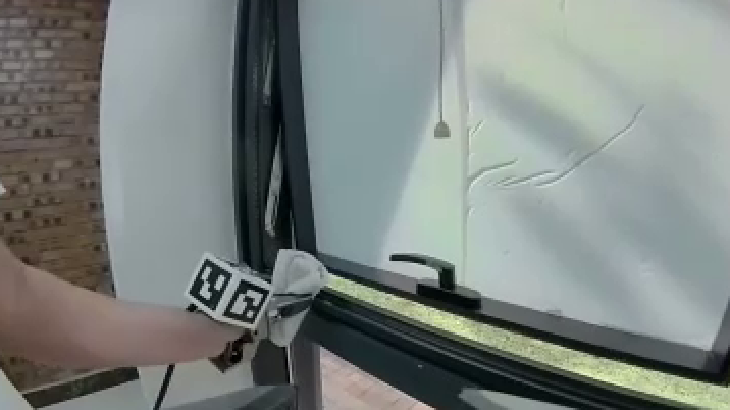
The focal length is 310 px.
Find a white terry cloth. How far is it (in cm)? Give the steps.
Position in the image: (296, 278)
Opposite edges: (279, 346), (306, 254)
Apparent span = sqrt((306 - 279)^2 + (346 - 254)^2) = 96 px
Actual span: about 16.0 cm
Depth = focal length * actual span / apparent span = 310 * 16.0 / 96 = 51.7 cm
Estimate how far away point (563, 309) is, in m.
0.381
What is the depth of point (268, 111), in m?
0.581
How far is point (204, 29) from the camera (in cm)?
49.5
